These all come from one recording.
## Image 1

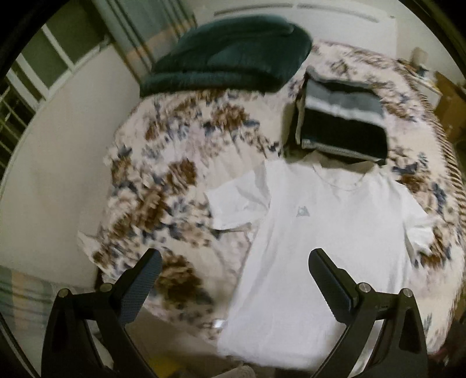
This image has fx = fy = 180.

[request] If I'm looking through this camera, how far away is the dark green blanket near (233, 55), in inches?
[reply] The z-distance from the camera to the dark green blanket near (233, 55) is 22.0 inches.
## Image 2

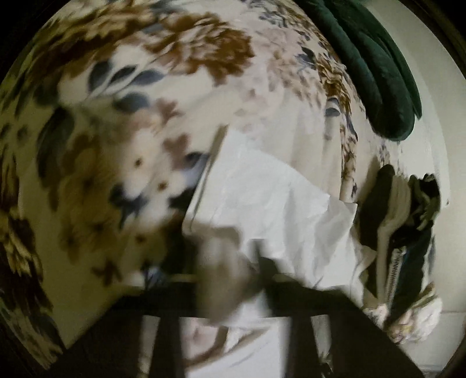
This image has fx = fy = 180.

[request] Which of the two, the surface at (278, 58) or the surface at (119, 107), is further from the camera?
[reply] Between the surface at (278, 58) and the surface at (119, 107), the greater distance from the camera belongs to the surface at (278, 58).
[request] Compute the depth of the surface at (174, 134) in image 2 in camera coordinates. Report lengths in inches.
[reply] Seen from the camera, the surface at (174, 134) in image 2 lies at a depth of 3.6 inches.
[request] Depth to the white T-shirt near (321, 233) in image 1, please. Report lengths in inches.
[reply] The white T-shirt near (321, 233) in image 1 appears at a camera distance of 14.2 inches.
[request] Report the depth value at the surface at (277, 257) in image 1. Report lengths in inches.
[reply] From where the picture was taken, the surface at (277, 257) in image 1 is about 14.3 inches away.
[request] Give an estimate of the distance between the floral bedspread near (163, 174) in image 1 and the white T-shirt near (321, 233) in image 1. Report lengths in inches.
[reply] Between the floral bedspread near (163, 174) in image 1 and the white T-shirt near (321, 233) in image 1, the distance is 19.1 inches.
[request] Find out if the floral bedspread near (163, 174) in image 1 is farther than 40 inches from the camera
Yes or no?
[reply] No
